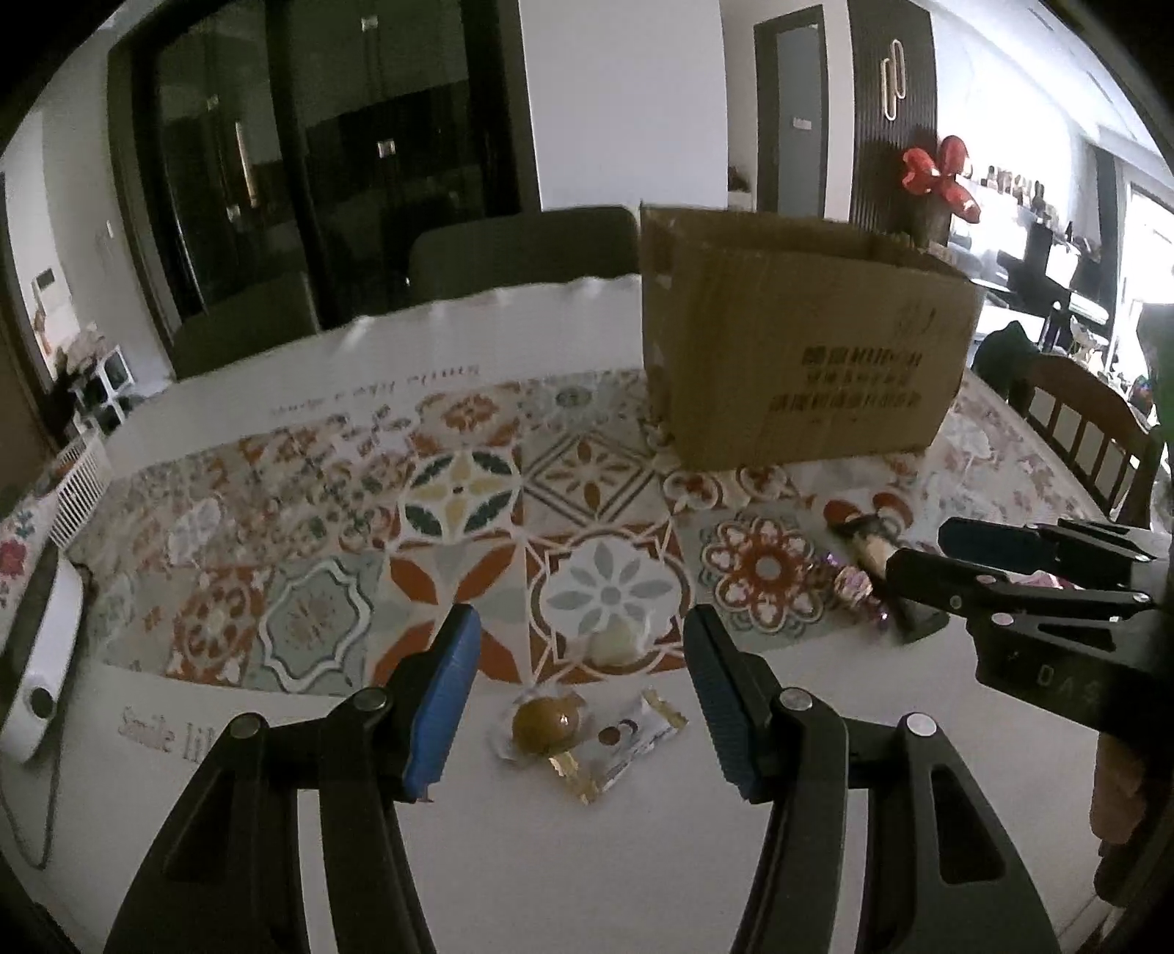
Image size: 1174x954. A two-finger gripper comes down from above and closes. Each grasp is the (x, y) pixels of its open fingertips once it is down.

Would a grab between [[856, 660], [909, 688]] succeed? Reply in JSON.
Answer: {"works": false, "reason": "misses"}

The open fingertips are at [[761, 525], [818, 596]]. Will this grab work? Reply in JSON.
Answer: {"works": false, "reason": "misses"}

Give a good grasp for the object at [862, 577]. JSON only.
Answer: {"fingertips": [[838, 556], [855, 633]]}

